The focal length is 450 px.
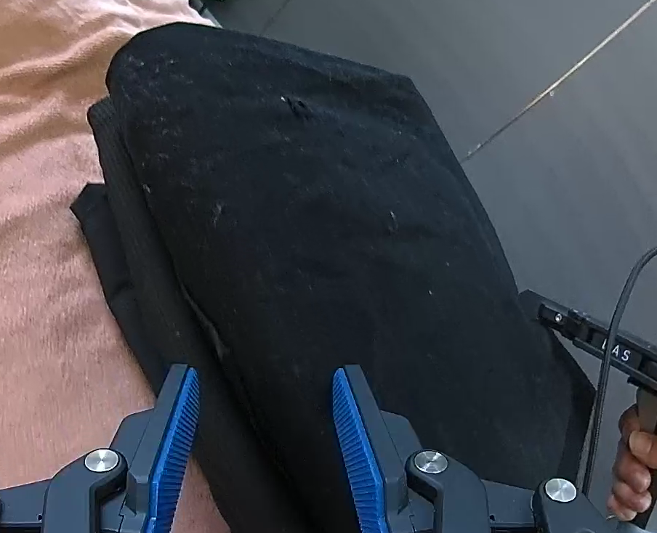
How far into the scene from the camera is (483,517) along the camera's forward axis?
0.069 metres

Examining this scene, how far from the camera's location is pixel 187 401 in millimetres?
110

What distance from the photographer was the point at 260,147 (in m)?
0.160

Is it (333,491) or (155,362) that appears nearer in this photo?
(333,491)

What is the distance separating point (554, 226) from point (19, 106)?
3.400 feet

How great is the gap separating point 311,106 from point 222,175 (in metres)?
0.063

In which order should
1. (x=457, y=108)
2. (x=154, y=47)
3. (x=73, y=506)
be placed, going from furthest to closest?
1. (x=457, y=108)
2. (x=154, y=47)
3. (x=73, y=506)

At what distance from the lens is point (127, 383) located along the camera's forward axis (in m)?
0.170

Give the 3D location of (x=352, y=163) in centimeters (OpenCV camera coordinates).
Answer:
(1.1, -4.3, 18.6)

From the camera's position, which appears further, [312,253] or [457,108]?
[457,108]

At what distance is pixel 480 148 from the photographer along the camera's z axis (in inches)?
39.91

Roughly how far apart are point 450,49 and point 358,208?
38.77 inches

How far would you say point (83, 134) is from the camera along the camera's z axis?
21.2 cm

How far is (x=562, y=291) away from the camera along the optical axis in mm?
976

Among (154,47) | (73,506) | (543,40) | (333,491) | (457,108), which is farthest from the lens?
(457,108)

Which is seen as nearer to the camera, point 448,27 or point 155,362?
point 155,362

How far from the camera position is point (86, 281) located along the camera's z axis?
18.0cm

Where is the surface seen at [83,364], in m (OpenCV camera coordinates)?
(-0.099, 0.041, 0.160)

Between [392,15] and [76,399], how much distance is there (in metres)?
1.153

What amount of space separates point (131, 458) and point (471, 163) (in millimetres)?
1073

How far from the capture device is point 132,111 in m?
0.141

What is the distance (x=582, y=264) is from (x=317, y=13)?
0.966 meters

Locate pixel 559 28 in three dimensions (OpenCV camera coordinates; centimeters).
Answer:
(54.6, -52.0, 80.8)
